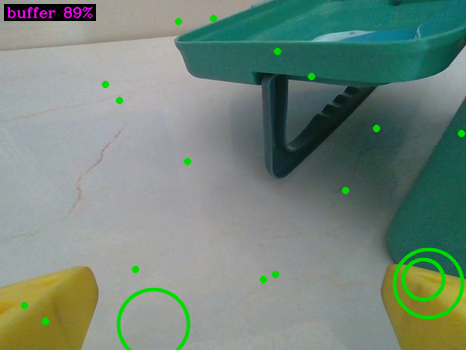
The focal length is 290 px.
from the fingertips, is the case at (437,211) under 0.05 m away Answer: no
